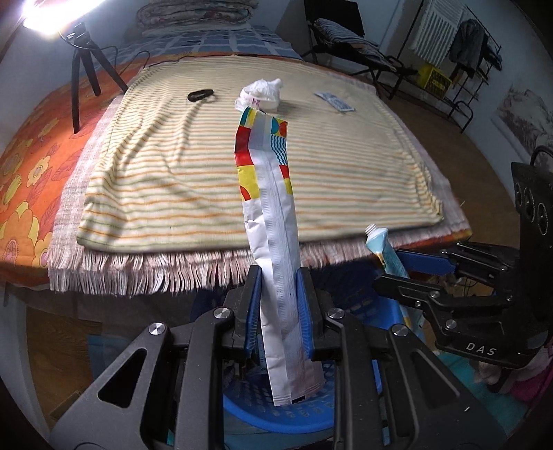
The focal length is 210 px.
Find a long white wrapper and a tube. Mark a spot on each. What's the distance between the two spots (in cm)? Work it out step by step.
Long white wrapper: at (273, 194), depth: about 12.7 cm
Tube: at (385, 249), depth: about 14.3 cm
Offset in the image plane: about 9.1 cm
Depth offset = 14.3 - 12.7 = 1.6 cm
Distance = sqrt(offset in the image plane^2 + depth offset^2) = sqrt(9.1^2 + 1.6^2) = 9.2 cm
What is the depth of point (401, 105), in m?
1.464
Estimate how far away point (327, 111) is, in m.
0.340
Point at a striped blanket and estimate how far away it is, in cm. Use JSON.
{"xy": [207, 161], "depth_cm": 21.9}
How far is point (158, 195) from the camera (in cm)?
18.7
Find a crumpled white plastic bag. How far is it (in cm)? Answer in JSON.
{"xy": [261, 92], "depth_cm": 27.1}
